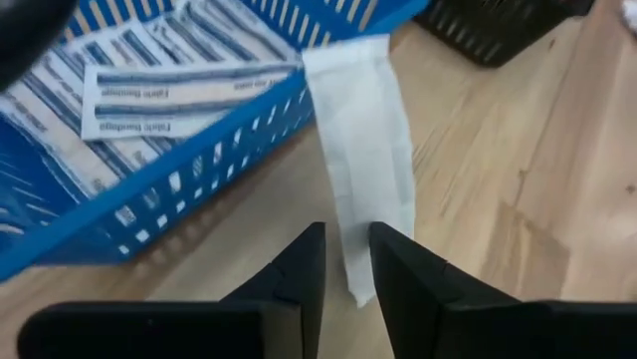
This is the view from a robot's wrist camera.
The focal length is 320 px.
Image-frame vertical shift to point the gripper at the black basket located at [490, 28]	Up
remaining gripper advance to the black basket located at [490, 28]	98 mm
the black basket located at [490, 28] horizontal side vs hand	Right
